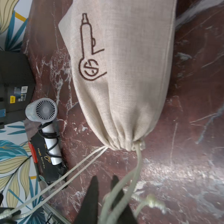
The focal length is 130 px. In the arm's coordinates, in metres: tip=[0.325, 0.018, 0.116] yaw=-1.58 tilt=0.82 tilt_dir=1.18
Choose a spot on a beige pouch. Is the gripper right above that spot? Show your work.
Beige pouch: at (121, 77)
Going straight down, the gripper lands at: (161, 139)
Gap right in the image ≈ -0.009 m
Gap up in the image ≈ 0.073 m
Image right, in the arm's axes = (cos(yaw), sin(yaw)) = (cos(-1.58), sin(-1.58)) = (-0.009, -1.000)
Image up, in the arm's axes = (-sin(yaw), cos(yaw)) = (1.000, -0.009)
Move = gap right × image right + gap up × image up = -0.009 × (-0.009, -1.000) + 0.073 × (1.000, -0.009) = (0.073, 0.008) m
Goal = tip + move = (0.325, 0.018) + (0.073, 0.008) = (0.398, 0.026) m
Length of the move = √(0.073² + 0.008²) = 0.073 m
Lined up (within 0.02 m)? 0.073 ≥ 0.02, so no
